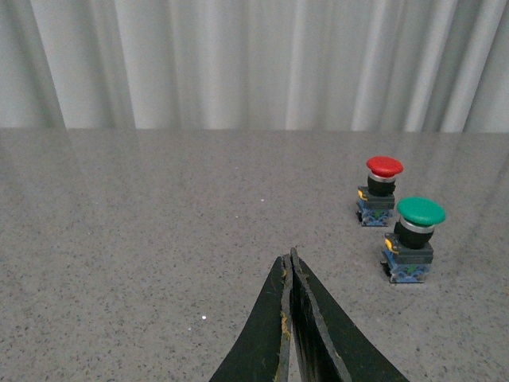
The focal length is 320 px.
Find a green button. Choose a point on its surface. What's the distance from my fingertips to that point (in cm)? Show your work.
Where the fingertips would meet: pixel (282, 262), depth ≈ 10.2 cm
Green button: pixel (421, 211), depth ≈ 26.6 cm
Forward = object depth - fingertip depth = 26.6 - 10.2 = 16.4 cm
Right of the fingertips ≈ 13.2 cm
Down from the fingertips ≈ -0.8 cm
Total distance = √(forward² + right² + down²) = √(16.4² + 13.2² + (-0.8)²) = 21.1 cm
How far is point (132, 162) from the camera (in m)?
0.521
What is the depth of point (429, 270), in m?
0.285
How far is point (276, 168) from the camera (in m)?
0.505
